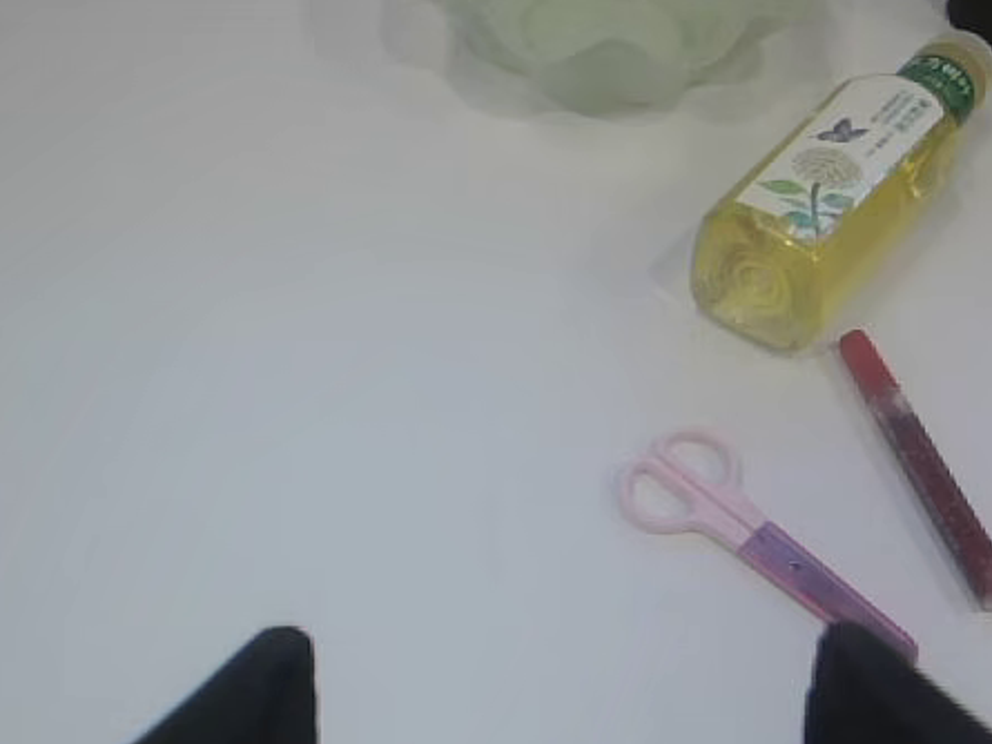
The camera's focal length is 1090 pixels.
The gripper's remaining advance to be level with the scissors at pixel (714, 508) is 27.1 centimetres.
Centering the tool tip on the bottle at pixel (810, 223) calls for a sideways translation of 10.1 centimetres right.
The bottle at pixel (810, 223) lies ahead of the gripper tips, along the gripper axis, by 32.6 centimetres.
The TCP must translate sideways to align with the scissors at pixel (714, 508), by 6.1 centimetres right.
